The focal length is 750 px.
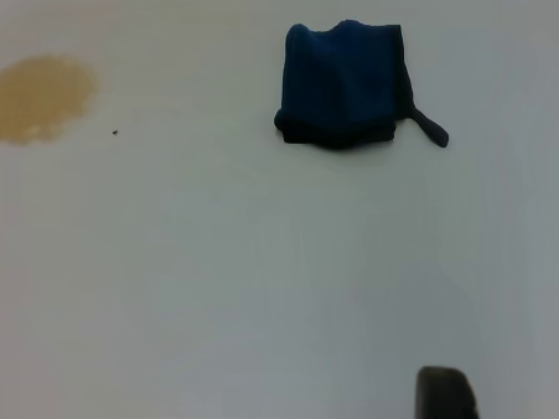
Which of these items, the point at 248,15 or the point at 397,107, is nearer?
the point at 397,107

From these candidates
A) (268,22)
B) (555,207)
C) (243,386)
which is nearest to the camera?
(243,386)

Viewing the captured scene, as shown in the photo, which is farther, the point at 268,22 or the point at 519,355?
the point at 268,22

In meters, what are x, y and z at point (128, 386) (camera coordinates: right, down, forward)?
(-0.097, 0.113, 0.489)

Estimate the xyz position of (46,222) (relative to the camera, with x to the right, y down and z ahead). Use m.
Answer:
(-0.169, 0.010, 0.559)

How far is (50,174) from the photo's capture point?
0.58m

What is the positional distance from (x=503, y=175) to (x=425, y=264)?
0.331ft

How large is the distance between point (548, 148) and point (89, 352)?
1.208 ft

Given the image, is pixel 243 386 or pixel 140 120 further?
pixel 140 120

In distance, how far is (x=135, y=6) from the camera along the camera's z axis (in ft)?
2.23

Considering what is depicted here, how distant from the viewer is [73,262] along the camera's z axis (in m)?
0.54

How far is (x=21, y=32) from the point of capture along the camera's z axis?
666mm

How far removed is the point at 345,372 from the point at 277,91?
247mm

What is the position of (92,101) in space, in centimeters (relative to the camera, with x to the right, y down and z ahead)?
(-15.1, -8.8, 62.1)

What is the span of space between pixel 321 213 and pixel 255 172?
6.2cm

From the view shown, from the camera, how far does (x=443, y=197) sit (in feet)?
1.82

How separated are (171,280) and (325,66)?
0.21m

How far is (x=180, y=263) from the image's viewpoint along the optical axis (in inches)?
21.08

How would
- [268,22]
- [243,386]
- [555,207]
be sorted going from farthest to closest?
[268,22]
[555,207]
[243,386]

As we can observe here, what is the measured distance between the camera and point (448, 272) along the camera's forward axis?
522 mm

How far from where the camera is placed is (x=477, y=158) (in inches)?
22.61

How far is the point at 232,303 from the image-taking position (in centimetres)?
51.7

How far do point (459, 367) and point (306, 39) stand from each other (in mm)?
287
